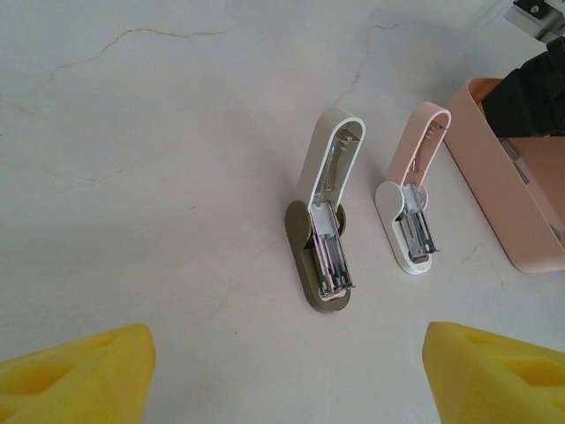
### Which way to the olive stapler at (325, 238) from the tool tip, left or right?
right

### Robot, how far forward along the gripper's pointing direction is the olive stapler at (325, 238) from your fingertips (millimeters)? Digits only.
103

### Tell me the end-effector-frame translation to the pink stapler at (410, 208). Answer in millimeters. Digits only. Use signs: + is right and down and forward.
+86, +30, +149

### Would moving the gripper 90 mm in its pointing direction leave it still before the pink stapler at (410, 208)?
Yes.

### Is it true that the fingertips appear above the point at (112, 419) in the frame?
Yes.

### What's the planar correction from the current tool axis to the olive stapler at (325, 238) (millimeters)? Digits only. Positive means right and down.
+22, +28

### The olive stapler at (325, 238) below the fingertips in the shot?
No.

